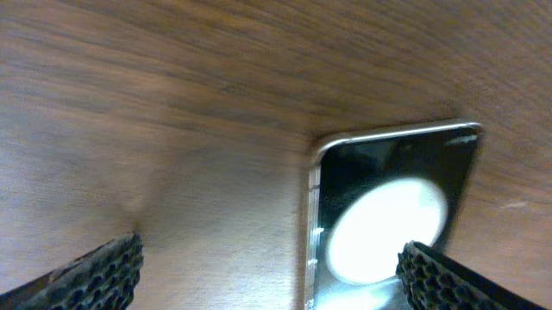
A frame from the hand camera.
[request] Tell me whether the hand should shift up or down, as the wrist camera sees it, to point at the phone @ <388, 175>.
[reply] up
[request] Side offset from my fingertips to the phone @ <388, 175>?
[reply] 4.5 centimeters right
[request] If the end effector travels 6 centimeters straight along where it's pointed, does it stop short of the phone @ <388, 175>?
[reply] no
